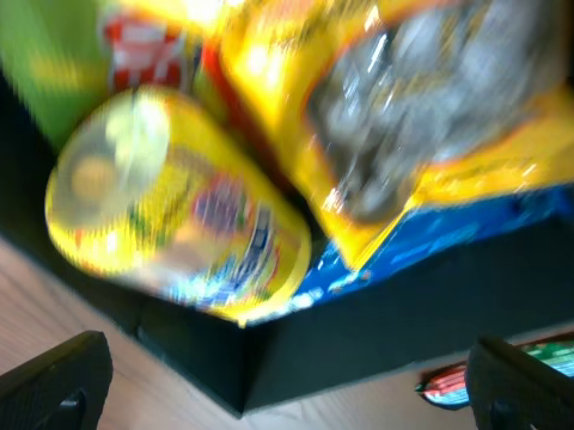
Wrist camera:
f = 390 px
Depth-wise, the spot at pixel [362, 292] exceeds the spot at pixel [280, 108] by 7.7 cm.
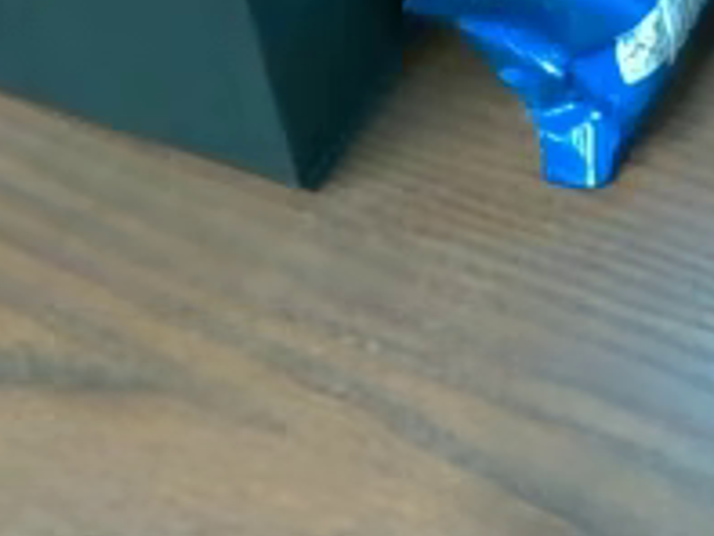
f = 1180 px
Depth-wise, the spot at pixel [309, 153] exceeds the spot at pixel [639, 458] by 3.6 cm.
